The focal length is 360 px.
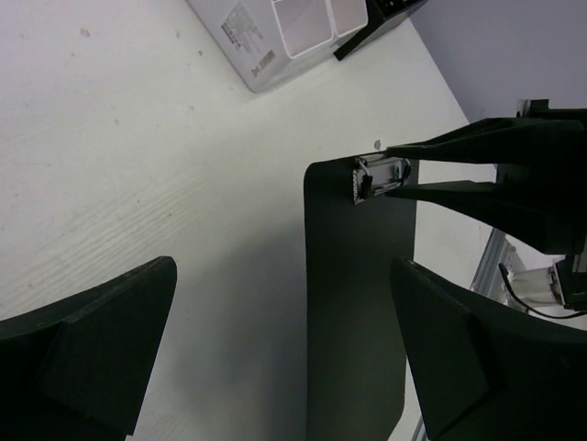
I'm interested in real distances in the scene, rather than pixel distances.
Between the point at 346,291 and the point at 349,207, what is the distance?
53 millimetres

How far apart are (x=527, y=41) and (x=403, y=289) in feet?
2.507

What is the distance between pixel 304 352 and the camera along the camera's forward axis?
360 millimetres

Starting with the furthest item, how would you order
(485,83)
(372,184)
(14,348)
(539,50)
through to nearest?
1. (485,83)
2. (539,50)
3. (372,184)
4. (14,348)

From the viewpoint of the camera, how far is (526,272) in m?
0.623

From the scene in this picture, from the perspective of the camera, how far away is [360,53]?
0.570 m

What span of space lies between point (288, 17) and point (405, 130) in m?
0.279

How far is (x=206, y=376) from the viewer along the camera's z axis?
29.5 centimetres

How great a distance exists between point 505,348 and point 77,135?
31.7cm

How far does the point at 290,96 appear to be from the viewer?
0.443 m

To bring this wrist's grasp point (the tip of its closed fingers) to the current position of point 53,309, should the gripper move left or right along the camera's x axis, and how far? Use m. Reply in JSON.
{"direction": "left", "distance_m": 0.056}

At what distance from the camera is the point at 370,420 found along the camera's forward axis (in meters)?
0.291

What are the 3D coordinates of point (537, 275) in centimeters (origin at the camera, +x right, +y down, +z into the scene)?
(40.6, 8.4, 59.7)

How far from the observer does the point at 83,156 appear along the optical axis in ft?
0.918

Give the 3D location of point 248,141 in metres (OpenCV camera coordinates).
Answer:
(-0.052, -0.089, 0.385)

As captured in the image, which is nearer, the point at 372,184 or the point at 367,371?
the point at 372,184

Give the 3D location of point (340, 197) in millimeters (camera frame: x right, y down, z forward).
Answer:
(26, -16, 211)

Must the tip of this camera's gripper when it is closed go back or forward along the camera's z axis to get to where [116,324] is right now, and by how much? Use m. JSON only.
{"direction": "back", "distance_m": 0.048}

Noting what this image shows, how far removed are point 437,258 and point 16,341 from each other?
1.823 feet

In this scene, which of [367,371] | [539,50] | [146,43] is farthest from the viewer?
[539,50]

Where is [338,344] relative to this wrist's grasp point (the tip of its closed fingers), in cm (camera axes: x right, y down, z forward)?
(3.3, 5.9, 7.9)

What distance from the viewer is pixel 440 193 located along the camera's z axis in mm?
235

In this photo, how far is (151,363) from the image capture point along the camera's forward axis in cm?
12.6

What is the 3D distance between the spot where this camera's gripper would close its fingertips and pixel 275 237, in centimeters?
22.5

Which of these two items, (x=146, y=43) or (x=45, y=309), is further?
(x=146, y=43)

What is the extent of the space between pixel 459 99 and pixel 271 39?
0.587 meters
